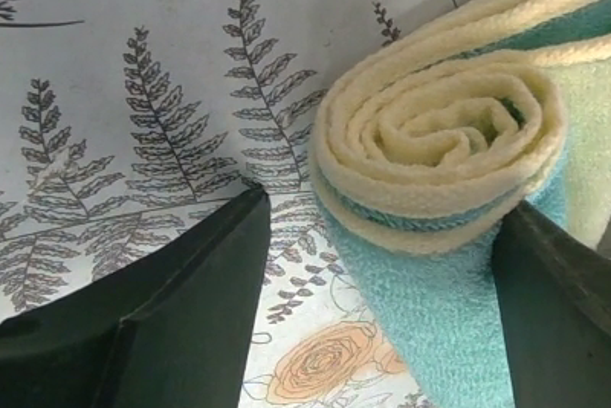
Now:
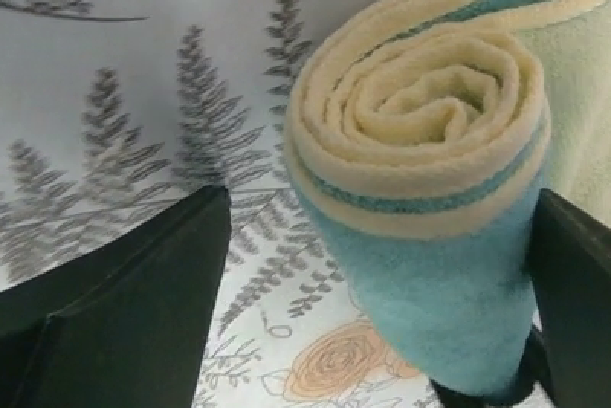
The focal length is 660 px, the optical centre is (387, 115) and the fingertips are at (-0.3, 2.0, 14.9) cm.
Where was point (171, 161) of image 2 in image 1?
[125, 174]
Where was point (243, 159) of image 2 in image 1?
[207, 167]
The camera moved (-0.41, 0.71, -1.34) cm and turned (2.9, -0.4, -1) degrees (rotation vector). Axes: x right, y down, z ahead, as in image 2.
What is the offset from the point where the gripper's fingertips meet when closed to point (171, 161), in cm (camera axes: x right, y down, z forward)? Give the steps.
Same point in image 1: (125, 174)
Lens distortion: small
With the camera's turn undone = (125, 174) rotated by (-2.9, 0.4, 1) degrees = (128, 203)
Parallax in x = 128 - 171 = -43 px
Pixels from centre = 128 - 387 = -259 px
Depth = (focal length × move right - pixels from centre × move ahead) / parallax = (660 × (-0.41) - (-259) × (-1.34)) / (-43) = (-270.6 - 347.06) / (-43) = -617.66 / (-43) = 14.4 cm
Right of the camera = (x - centre x) × depth / focal length = (171 - 387) × 14.4 / 660 = -4.7 cm
Down from the camera = (y - centre y) × depth / focal length = (161 - 115) × 14.4 / 660 = 1.0 cm
From the fingertips = (right, down, depth) - fingertips = (-4.7, 1.0, 14.4) - (-0.3, 2.0, 14.9) = (-4.4, -1.0, -0.5) cm
Between the fingers? maybe
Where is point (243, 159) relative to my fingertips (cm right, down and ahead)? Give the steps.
Same point in image 1: (207, 167)
Lens distortion: small
With the camera's turn undone = (207, 167) rotated by (-2.9, 0.4, 1) degrees = (210, 198)
Parallax in y = 198 - 159 = 39 px
Pixels from centre = 198 - 115 = 83 px
Depth = (focal length × move down - pixels from centre × move ahead) / parallax = (660 × 0.71 - 83 × (-1.34)) / 39 = (468.6 - (-111.22)) / 39 = 579.82 / 39 = 14.9 cm
Right of the camera = (x - centre x) × depth / focal length = (243 - 387) × 14.9 / 660 = -3.3 cm
Down from the camera = (y - centre y) × depth / focal length = (159 - 115) × 14.9 / 660 = 1.0 cm
From the fingertips = (right, down, depth) - fingertips = (-3.3, 1.0, 14.9) - (-0.3, 2.0, 14.9) = (-3.0, -1.0, 0.0) cm
Between the fingers? maybe
